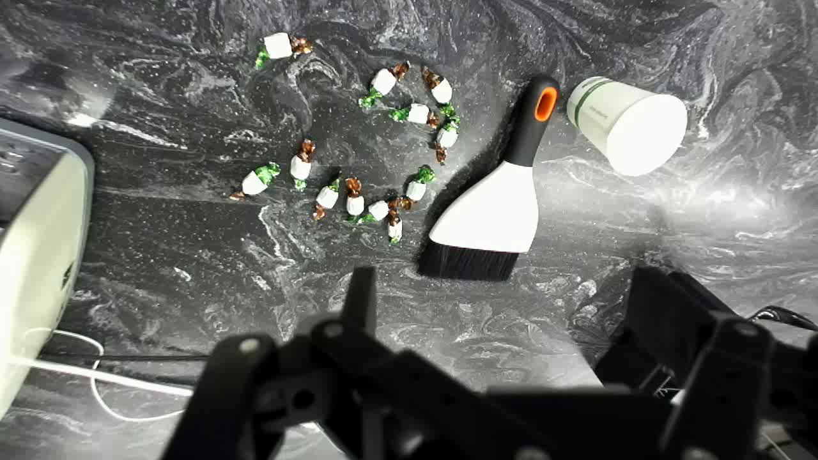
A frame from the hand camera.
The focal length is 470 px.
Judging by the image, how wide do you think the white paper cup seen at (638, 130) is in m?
About 0.083 meters
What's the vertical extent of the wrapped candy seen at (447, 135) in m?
About 0.015 meters
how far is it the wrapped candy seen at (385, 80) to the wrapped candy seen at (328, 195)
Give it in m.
About 0.144 meters
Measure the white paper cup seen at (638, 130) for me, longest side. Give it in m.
About 0.123 meters
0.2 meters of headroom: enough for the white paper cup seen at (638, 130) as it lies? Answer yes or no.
Yes
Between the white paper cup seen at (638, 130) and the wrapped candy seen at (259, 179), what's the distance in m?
About 0.392 meters
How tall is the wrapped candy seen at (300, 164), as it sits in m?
About 0.015 meters
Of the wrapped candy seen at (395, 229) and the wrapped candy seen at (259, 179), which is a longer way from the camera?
The wrapped candy seen at (395, 229)
